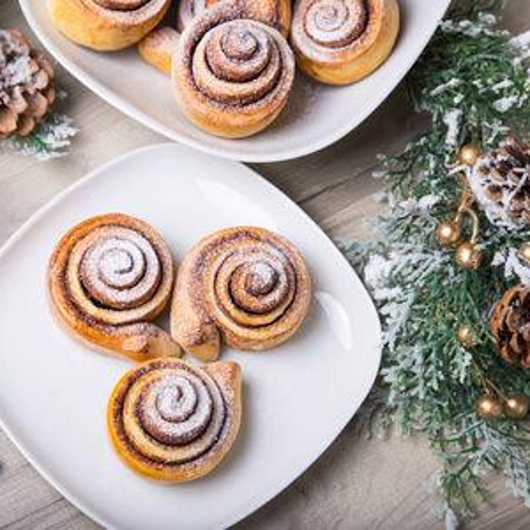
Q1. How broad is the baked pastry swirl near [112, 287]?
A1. 0.070 m

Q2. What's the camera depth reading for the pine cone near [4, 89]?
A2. 0.645 m

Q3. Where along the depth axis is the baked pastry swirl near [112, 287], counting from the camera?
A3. 0.615 m

